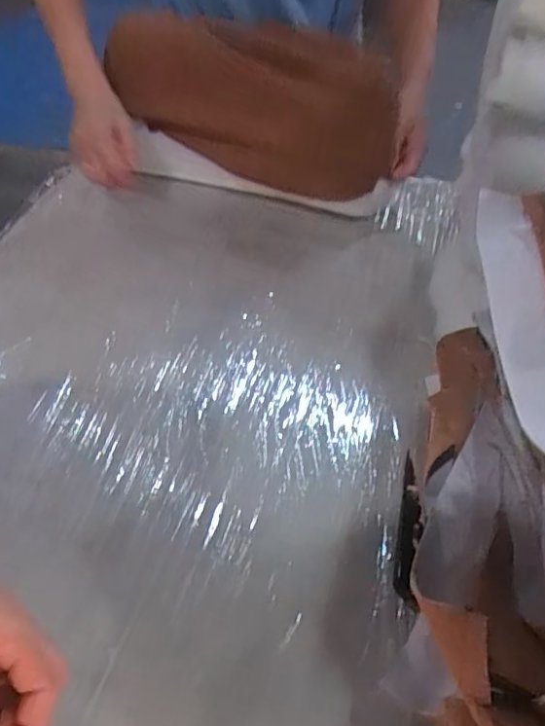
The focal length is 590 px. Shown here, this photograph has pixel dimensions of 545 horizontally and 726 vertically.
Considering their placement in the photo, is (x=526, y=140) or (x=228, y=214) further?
(x=228, y=214)

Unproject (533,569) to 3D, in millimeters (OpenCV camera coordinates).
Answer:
(139, 110, 313)

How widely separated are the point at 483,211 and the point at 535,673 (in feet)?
0.847

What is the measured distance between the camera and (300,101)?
834mm

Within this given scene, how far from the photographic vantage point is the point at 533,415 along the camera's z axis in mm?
282

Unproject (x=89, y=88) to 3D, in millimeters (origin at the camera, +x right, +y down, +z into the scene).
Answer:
(-262, -390, 857)

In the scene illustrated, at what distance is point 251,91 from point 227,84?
3.7 cm

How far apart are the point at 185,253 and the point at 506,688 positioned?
29.18 inches

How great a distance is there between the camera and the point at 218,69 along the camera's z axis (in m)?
0.842

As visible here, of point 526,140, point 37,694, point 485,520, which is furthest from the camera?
point 526,140

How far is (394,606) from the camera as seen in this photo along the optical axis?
0.463 meters

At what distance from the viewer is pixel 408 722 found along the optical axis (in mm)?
392

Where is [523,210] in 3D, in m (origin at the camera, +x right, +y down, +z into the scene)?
(0.150, -0.091, 0.366)

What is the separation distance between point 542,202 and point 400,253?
49.0 cm

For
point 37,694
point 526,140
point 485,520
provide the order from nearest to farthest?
1. point 37,694
2. point 485,520
3. point 526,140

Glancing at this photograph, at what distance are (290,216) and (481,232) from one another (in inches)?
23.94

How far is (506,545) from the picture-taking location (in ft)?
1.116

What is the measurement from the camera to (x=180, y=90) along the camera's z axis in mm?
877

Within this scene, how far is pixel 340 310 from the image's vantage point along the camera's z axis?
0.761 m

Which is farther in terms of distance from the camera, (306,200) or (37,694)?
(306,200)

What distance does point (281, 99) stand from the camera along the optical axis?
84.0 cm

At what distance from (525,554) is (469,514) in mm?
42

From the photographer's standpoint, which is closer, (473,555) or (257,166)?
(473,555)
